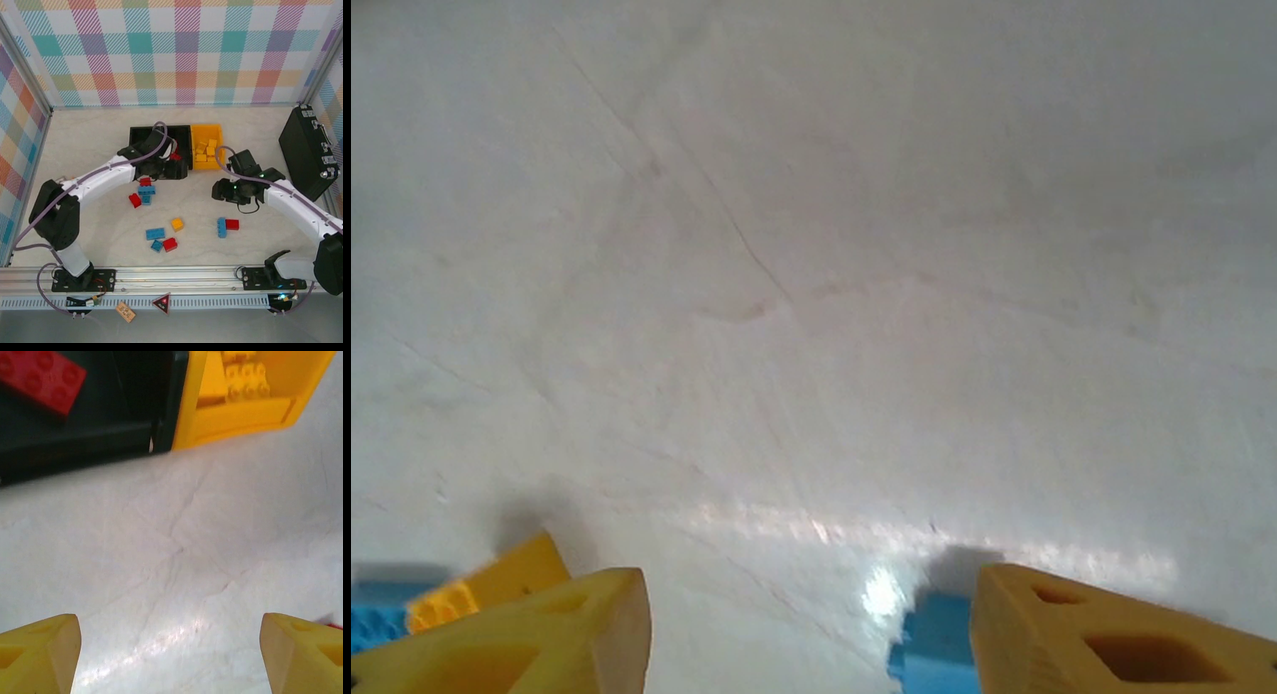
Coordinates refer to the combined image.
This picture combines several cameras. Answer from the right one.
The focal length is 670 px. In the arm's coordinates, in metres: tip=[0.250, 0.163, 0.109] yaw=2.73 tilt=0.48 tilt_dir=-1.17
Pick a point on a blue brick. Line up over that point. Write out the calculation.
Blue brick: at (927, 675)
Going straight down, the gripper lands at: (932, 435)
Error right in the image ≈ 0.004 m
Error up in the image ≈ -0.053 m
Image right, in the arm's axes = (cos(yaw), sin(yaw)) = (cos(2.73), sin(2.73)) = (-0.916, 0.400)
Image up, in the arm's axes = (-sin(yaw), cos(yaw)) = (-0.400, -0.916)
Move = error right × image right + error up × image up = 0.004 × (-0.916, 0.400) + (-0.053) × (-0.400, -0.916) = (0.018, 0.050) m
Target = tip + move = (0.250, 0.163) + (0.018, 0.050) = (0.268, 0.213) m
Length of the move = √(0.018² + 0.050²) = 0.053 m
Lined up to begin with (within 0.02 m)? 0.053 ≥ 0.02, so no
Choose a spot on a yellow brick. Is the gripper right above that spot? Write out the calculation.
Yellow brick: at (493, 576)
Going straight down, the gripper lands at: (932, 435)
Error right in the image ≈ -0.140 m
Error up in the image ≈ -0.054 m
Image right, in the arm's axes = (cos(yaw), sin(yaw)) = (cos(2.73), sin(2.73)) = (-0.916, 0.400)
Image up, in the arm's axes = (-sin(yaw), cos(yaw)) = (-0.400, -0.916)
Move = error right × image right + error up × image up = -0.140 × (-0.916, 0.400) + (-0.054) × (-0.400, -0.916) = (0.150, -0.007) m
Target = tip + move = (0.250, 0.163) + (0.150, -0.007) = (0.400, 0.156) m
Length of the move = √(0.150² + (-0.007)²) = 0.150 m
Lined up (within 0.02 m)? 0.150 ≥ 0.02, so no
